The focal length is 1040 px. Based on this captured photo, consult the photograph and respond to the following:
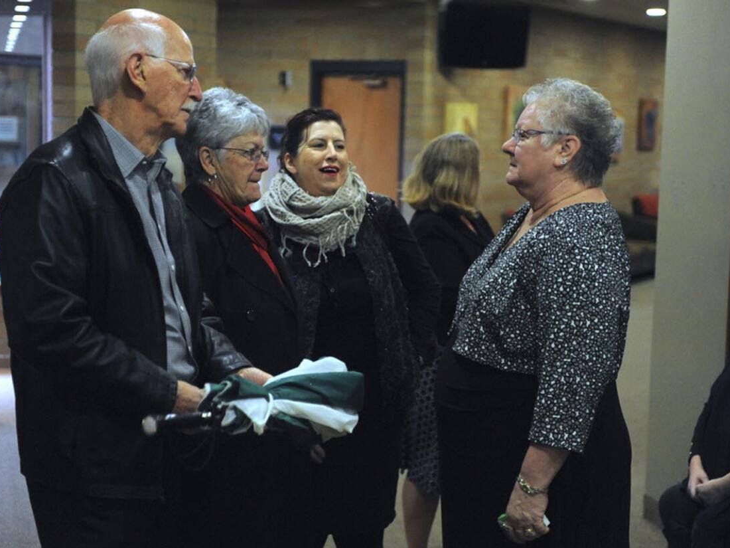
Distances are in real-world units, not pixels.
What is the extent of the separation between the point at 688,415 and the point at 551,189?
1.89 meters

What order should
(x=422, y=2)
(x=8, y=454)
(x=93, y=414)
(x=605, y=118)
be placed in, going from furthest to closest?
(x=422, y=2) → (x=8, y=454) → (x=605, y=118) → (x=93, y=414)

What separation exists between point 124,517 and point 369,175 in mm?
8411

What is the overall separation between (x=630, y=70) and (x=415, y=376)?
11.4 metres

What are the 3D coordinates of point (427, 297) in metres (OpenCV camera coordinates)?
(0.19, 0.07, 3.16)

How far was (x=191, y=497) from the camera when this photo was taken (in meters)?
2.42

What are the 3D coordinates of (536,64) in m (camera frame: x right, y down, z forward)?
(1.90, -2.31, 11.50)

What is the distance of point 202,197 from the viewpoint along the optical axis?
262cm

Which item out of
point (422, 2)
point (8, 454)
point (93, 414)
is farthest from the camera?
point (422, 2)

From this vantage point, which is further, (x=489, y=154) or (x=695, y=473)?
(x=489, y=154)

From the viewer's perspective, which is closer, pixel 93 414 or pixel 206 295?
pixel 93 414

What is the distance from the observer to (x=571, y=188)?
2192 millimetres

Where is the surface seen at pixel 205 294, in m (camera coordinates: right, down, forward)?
(-0.38, 0.05, 2.49)

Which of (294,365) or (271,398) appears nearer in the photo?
(271,398)

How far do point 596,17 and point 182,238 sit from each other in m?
11.2

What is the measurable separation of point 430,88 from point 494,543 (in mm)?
7786

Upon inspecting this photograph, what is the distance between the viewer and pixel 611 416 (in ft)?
7.32

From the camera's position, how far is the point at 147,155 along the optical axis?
76.7 inches

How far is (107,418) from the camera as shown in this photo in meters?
1.79

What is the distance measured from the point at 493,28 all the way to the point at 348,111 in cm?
158

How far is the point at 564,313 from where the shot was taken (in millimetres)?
2048

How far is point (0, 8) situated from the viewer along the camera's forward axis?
6.88 m

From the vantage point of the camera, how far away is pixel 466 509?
2.29 meters
